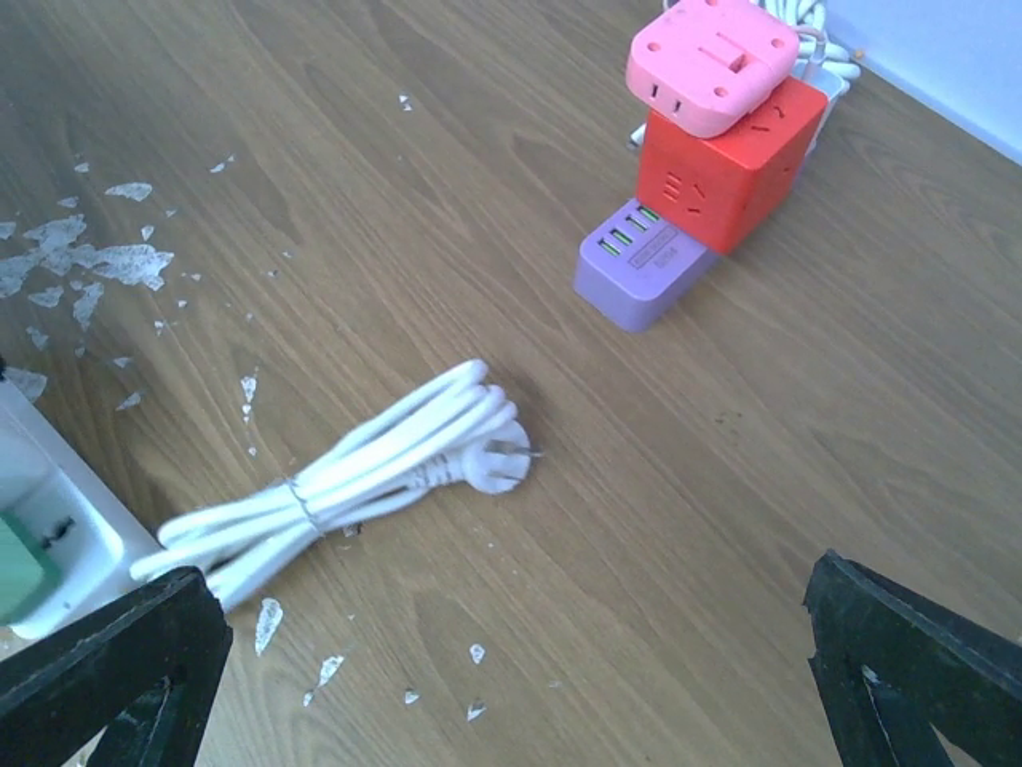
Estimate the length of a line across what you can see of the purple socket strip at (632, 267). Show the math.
Real span: about 5.6 cm
Edges: (595, 305), (673, 227)
Span in pixels = sqrt((673 - 595)^2 + (305 - 227)^2) = 110 px
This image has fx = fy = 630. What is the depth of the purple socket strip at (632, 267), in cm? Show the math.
Distance = focal length * real span / span in pixels = 630 * 5.6 / 110 = 32.1 cm
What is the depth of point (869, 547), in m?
0.28
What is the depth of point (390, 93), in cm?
40.8
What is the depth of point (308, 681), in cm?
25.8
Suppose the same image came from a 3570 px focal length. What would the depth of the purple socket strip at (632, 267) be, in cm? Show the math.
Distance = focal length * real span / span in pixels = 3570 * 5.6 / 110 = 181.7 cm
